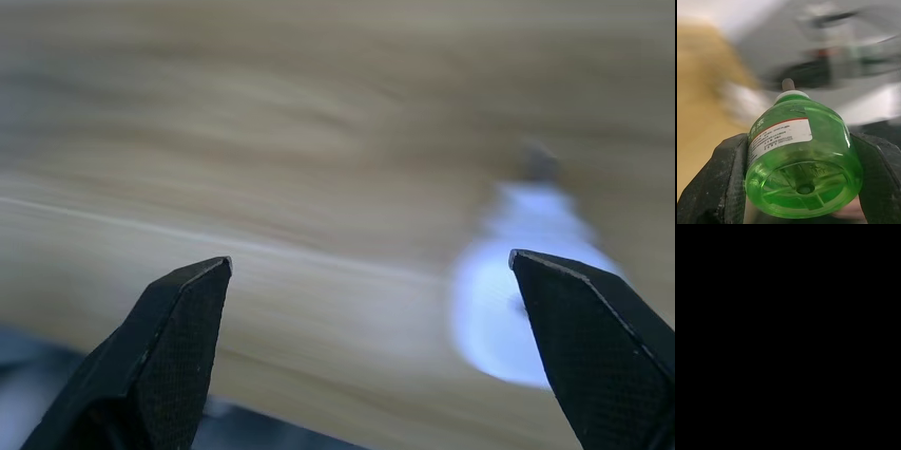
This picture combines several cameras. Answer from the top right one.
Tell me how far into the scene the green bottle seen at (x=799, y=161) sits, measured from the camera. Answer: Its depth is about 7.5 centimeters.
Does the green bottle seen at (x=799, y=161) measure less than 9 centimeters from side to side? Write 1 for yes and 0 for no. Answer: 1
